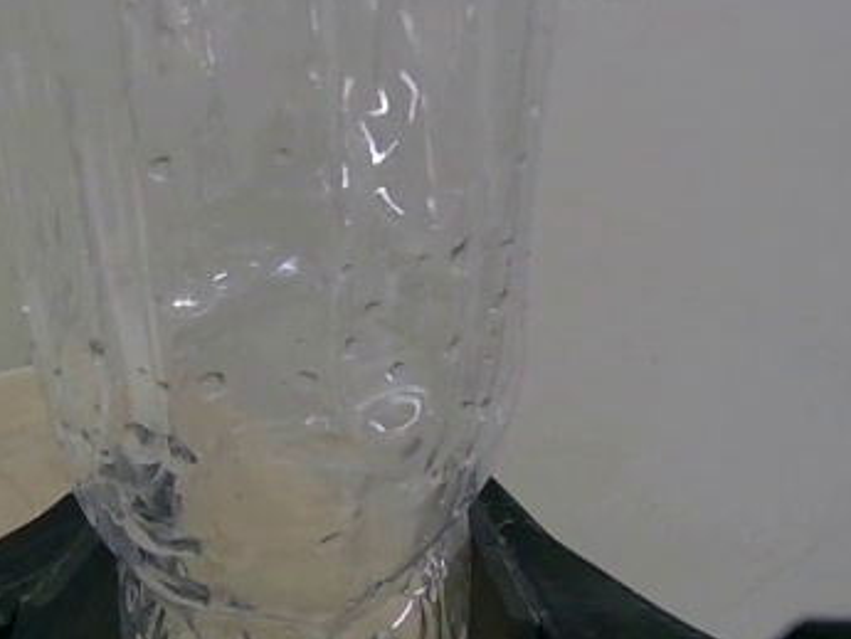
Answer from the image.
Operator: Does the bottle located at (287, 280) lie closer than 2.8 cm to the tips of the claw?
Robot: no
